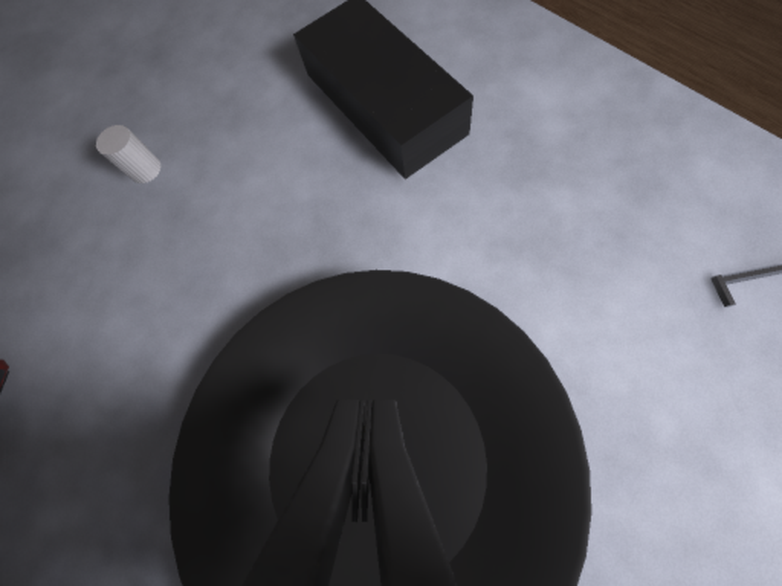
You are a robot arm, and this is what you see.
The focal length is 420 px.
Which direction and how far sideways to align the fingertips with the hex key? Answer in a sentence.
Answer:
I'd say 169 mm to the right.
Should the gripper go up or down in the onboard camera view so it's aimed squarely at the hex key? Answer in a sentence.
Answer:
Nudge it up.
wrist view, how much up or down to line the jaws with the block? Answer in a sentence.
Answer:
That's 118 mm up, gripper frame.
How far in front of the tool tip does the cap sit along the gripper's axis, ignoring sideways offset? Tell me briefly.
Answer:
Close to 126 mm.
